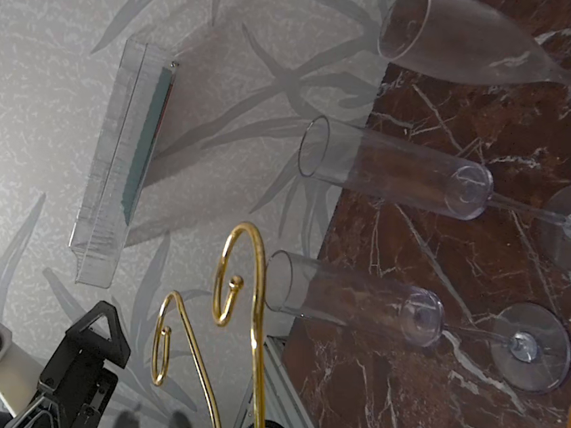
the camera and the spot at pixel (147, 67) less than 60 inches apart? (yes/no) yes
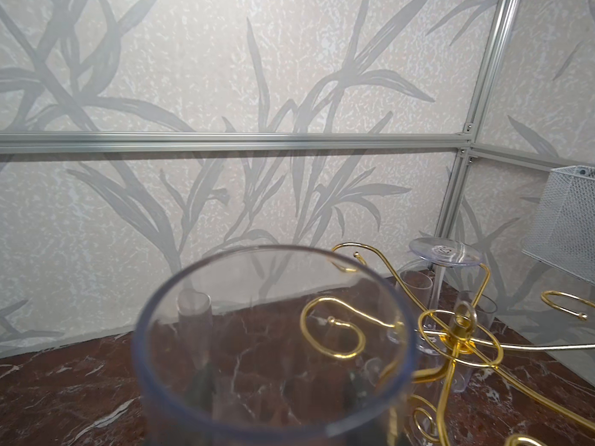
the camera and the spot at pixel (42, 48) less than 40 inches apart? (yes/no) yes
